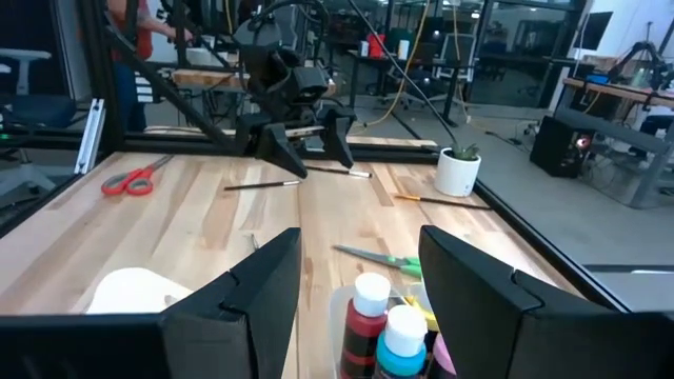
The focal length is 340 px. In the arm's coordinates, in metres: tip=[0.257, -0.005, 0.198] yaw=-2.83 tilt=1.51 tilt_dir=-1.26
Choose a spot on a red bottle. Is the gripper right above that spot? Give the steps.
Red bottle: pixel (364, 322)
Spot straight below the gripper: below the image
Gap right in the image ≈ 0.017 m
Gap up in the image ≈ 0.098 m
Image right, in the arm's axes = (cos(yaw), sin(yaw)) = (cos(-2.83), sin(-2.83)) = (-0.952, -0.307)
Image up, in the arm's axes = (-sin(yaw), cos(yaw)) = (0.307, -0.952)
Move = gap right · image right + gap up · image up = 0.017 · (-0.952, -0.307) + 0.098 · (0.307, -0.952) = (0.014, -0.099) m
Target = tip + move = (0.257, -0.005) + (0.014, -0.099) = (0.271, -0.104) m
Length of the move = √(0.014² + (-0.099)²) = 0.100 m
Lined up (within 0.02 m)? 0.100 ≥ 0.02, so no
